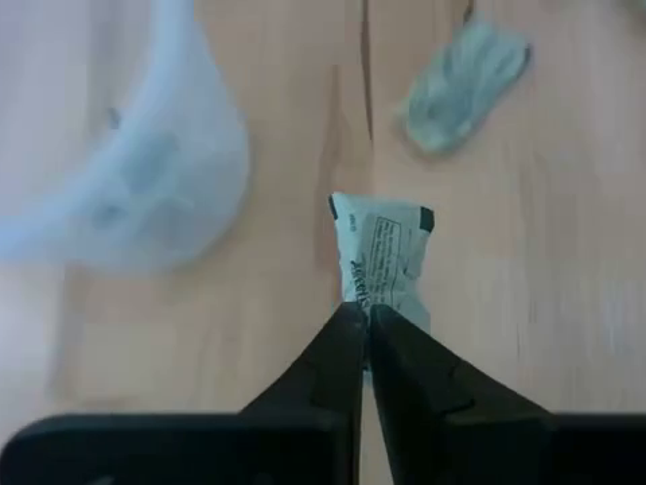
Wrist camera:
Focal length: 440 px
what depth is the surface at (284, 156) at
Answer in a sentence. The camera is 175 millimetres from the surface at (284, 156).
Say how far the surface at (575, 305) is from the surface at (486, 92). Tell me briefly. Just about 81 millimetres.
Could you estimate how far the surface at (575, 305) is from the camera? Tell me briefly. Close to 140 millimetres.
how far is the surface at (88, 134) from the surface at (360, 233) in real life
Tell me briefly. 148 millimetres
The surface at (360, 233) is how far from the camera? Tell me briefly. Looks like 120 millimetres.
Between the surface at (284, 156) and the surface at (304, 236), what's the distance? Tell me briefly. About 34 millimetres, straight-line.
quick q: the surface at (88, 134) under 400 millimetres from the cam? Yes.
